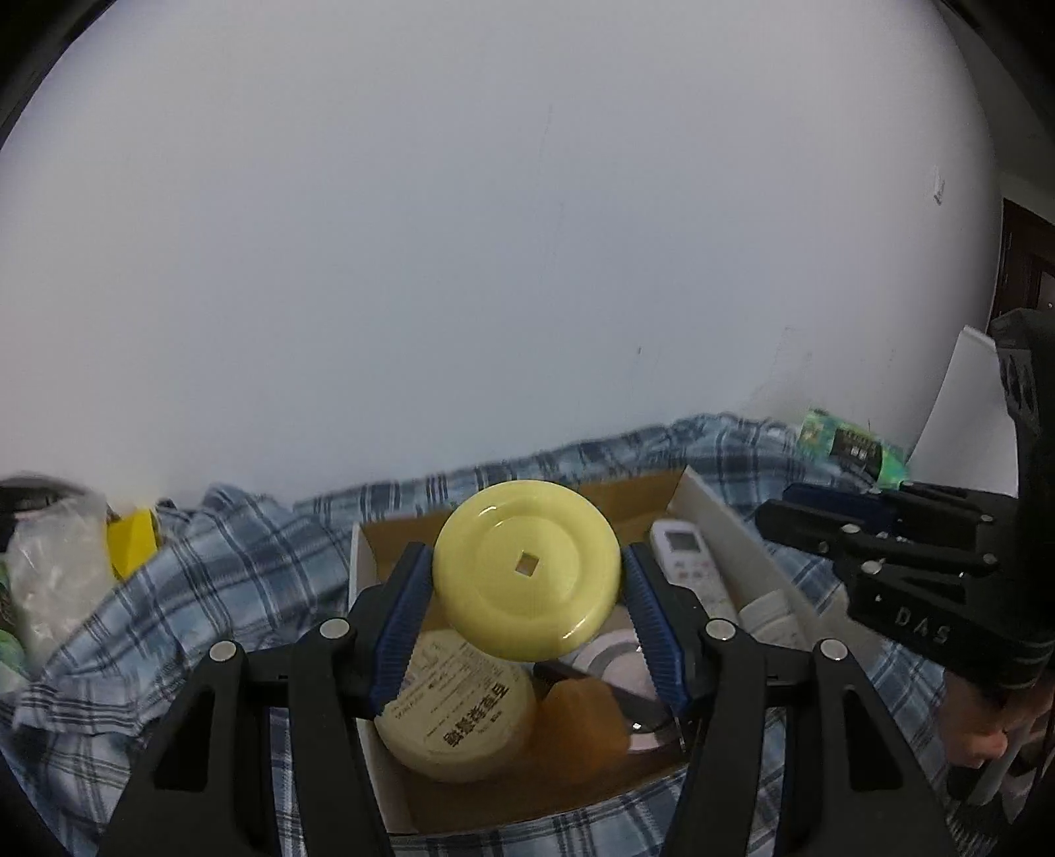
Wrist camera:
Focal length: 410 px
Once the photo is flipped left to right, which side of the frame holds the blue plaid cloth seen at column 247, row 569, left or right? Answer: right
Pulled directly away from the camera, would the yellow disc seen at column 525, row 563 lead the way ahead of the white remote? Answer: no
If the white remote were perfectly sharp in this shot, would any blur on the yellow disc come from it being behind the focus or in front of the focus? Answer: in front of the focus
